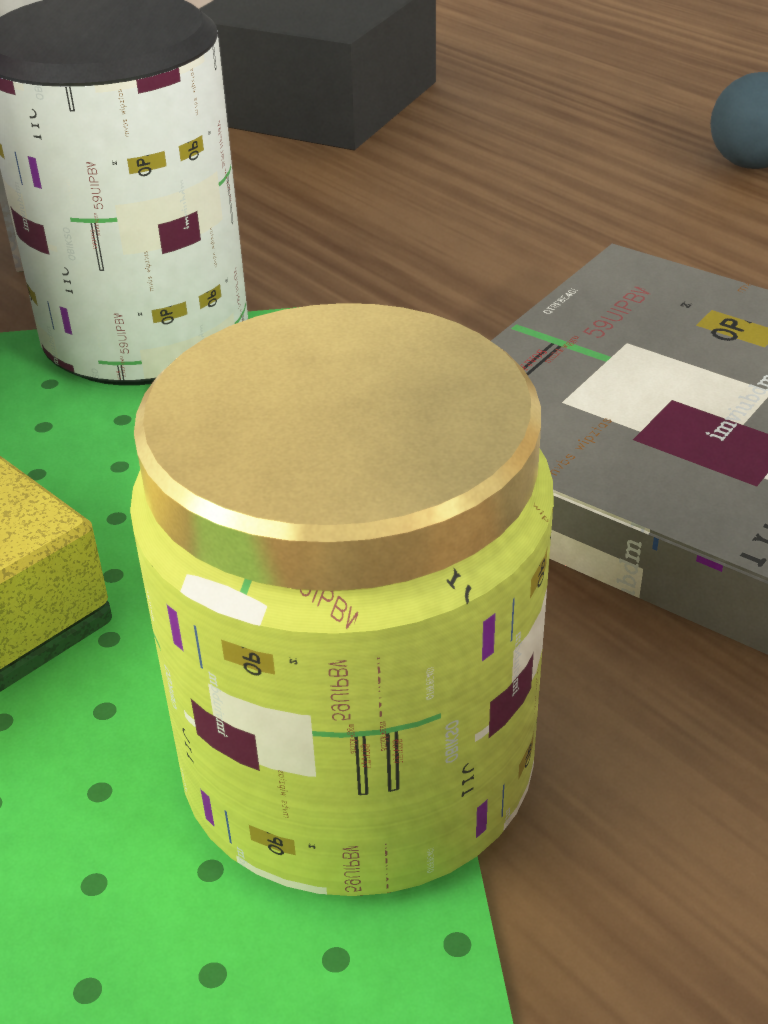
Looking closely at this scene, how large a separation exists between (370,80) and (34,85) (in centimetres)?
24.2

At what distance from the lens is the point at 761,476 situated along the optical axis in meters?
0.35

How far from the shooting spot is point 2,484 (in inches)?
13.27

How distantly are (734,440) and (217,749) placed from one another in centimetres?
18.4

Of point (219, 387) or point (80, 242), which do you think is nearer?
point (219, 387)

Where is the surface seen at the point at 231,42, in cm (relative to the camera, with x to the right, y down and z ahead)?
(-6.9, -21.2, 57.8)

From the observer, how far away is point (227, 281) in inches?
16.93

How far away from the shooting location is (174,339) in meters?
0.42

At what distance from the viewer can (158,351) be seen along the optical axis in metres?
0.42

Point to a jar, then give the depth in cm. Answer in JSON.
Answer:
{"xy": [347, 589], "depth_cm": 21.9}

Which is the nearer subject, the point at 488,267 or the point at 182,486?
the point at 182,486

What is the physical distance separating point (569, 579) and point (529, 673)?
0.327 ft

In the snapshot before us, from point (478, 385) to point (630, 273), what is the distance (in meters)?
0.21

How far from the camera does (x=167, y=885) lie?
0.922 ft

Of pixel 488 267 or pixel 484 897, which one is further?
pixel 488 267

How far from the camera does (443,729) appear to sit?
244mm

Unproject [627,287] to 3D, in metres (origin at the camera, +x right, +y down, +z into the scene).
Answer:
(0.082, -0.076, 0.431)

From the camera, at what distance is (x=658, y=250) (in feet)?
1.65
